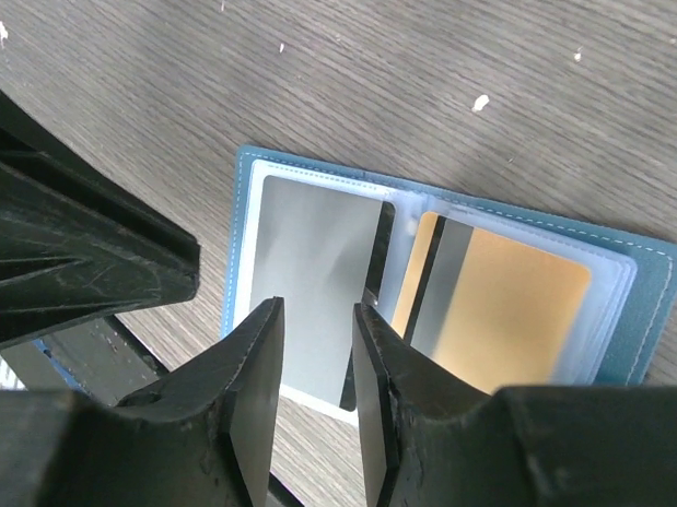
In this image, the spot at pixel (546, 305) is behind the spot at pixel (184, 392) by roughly 69 millimeters.
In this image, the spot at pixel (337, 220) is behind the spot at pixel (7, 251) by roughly 50 millimeters.
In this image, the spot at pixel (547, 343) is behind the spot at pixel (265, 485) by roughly 31 millimeters.
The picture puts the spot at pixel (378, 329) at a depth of 114 millimeters.
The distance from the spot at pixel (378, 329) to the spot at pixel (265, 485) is 48 millimeters.
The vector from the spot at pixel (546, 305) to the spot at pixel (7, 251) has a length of 155 millimeters.
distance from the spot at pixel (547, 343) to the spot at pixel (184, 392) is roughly 113 millimeters
